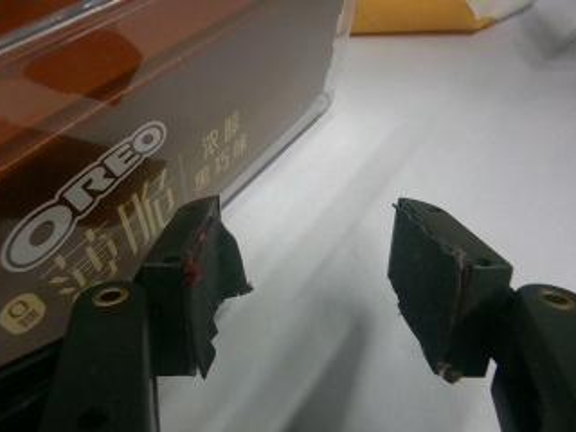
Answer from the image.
The spot at pixel <175, 139> sits 0.09 m from the camera.
From the viewpoint of this photo, the spot at pixel <463, 170> is 0.16 m away.
The range from the camera to the spot at pixel <114, 135> is 0.08 m.
The camera is separated from the spot at pixel <92, 173> by 0.08 m.
